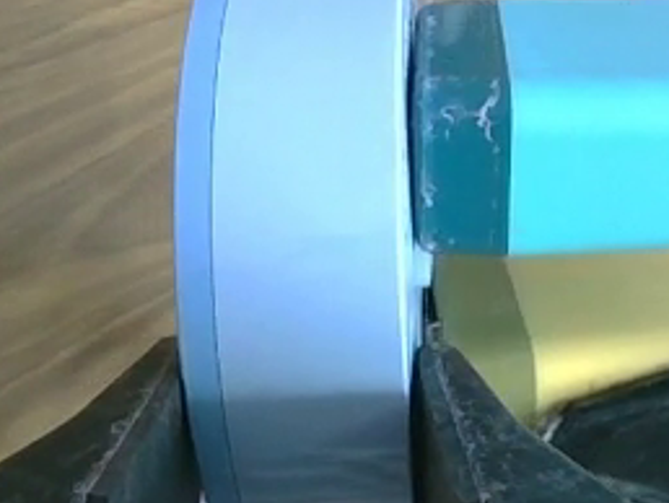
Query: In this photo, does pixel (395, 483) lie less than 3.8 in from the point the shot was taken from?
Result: nope
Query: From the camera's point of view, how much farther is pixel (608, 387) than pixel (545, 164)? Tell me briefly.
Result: About 1.2 in.
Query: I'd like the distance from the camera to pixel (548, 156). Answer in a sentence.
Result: The camera is 5.0 in from pixel (548, 156).
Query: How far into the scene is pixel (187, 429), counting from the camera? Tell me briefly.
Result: Roughly 5.1 in from the viewpoint.
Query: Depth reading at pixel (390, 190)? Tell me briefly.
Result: Estimated at 4.6 in.
